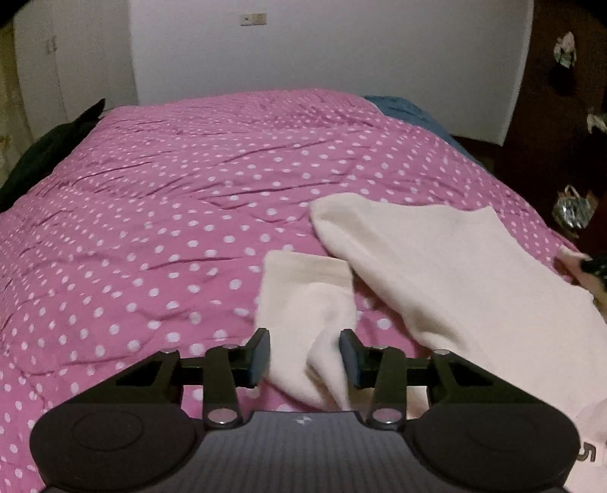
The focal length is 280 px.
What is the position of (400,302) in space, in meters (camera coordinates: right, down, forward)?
(0.073, 0.026, 0.206)

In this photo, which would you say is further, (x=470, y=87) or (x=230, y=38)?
(x=470, y=87)

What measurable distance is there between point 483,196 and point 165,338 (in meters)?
0.469

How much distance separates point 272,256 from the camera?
0.733ft

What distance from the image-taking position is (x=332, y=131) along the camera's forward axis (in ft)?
1.275

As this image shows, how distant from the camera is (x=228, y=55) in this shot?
1467 millimetres

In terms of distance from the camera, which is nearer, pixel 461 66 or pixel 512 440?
pixel 512 440

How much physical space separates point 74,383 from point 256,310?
17.8cm

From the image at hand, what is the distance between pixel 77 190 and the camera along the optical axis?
379 mm

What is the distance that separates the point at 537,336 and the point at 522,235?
0.739 feet

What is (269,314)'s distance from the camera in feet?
0.635

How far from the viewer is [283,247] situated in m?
0.263

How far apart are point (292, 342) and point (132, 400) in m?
0.127

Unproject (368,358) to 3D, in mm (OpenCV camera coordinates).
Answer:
(26, 37, 109)

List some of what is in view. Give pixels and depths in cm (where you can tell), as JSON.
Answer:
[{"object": "white wall", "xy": [341, 49], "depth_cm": 154.4}, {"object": "dark garment", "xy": [46, 151]}]

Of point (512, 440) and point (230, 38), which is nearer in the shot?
point (512, 440)

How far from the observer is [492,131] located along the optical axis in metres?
2.118

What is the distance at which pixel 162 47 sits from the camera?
51.05 inches
